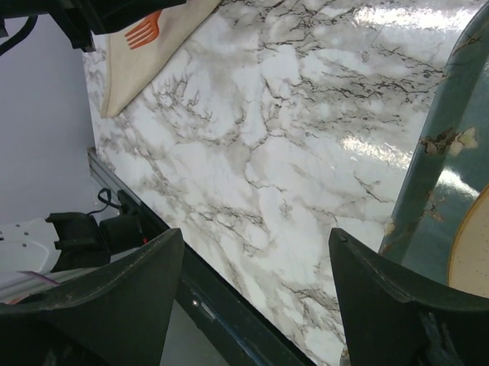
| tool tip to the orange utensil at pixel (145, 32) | 0.30 m. |
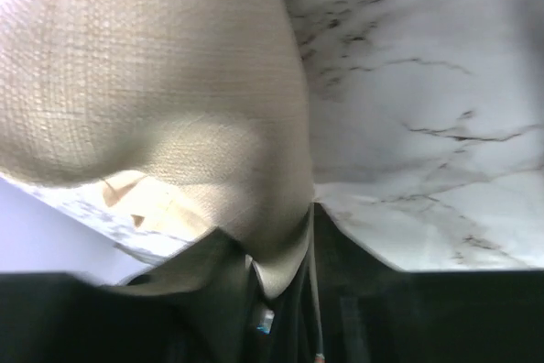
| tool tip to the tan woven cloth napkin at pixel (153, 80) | 0.09 m. |
